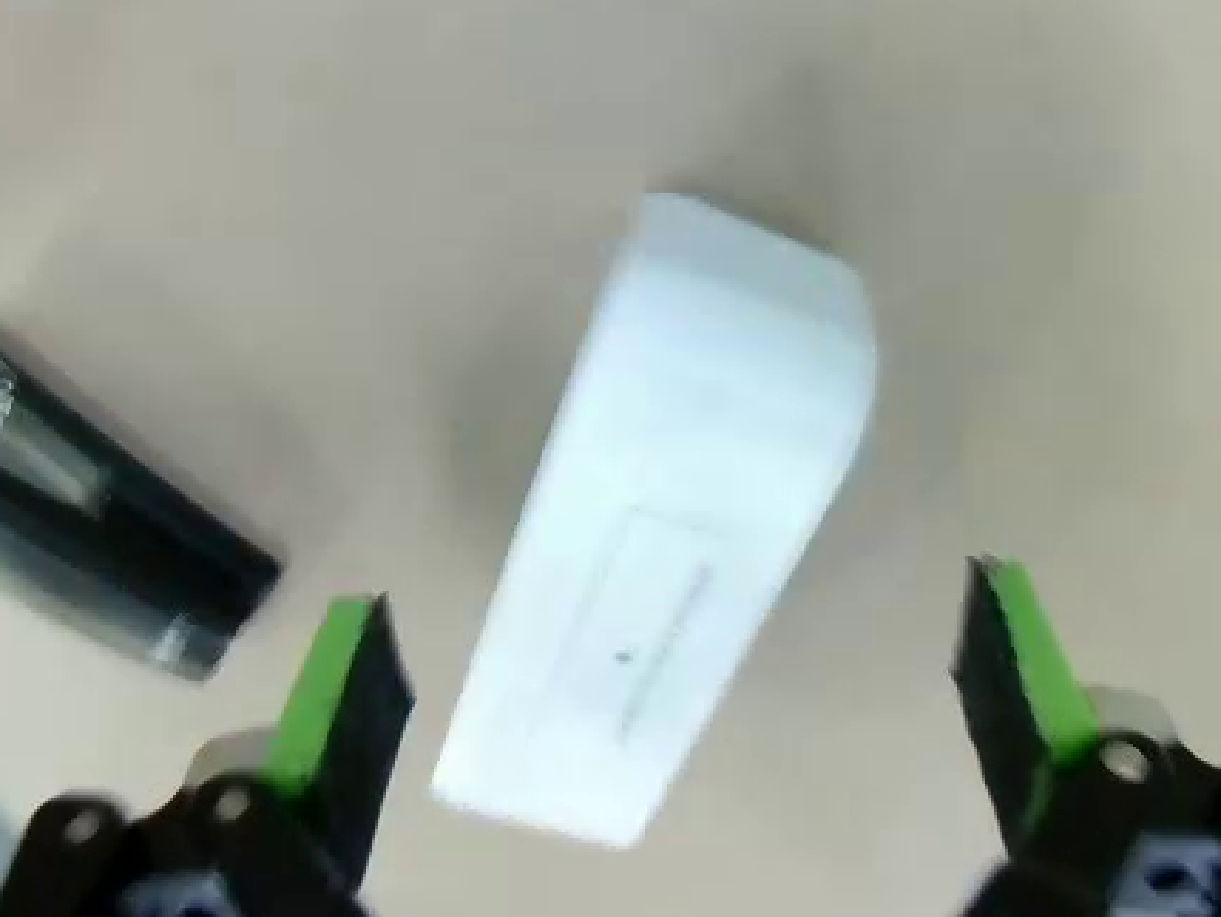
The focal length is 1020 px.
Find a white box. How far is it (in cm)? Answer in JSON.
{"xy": [685, 486], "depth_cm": 16.9}
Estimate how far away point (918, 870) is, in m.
0.299
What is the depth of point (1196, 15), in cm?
19.1
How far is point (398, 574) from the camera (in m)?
0.276
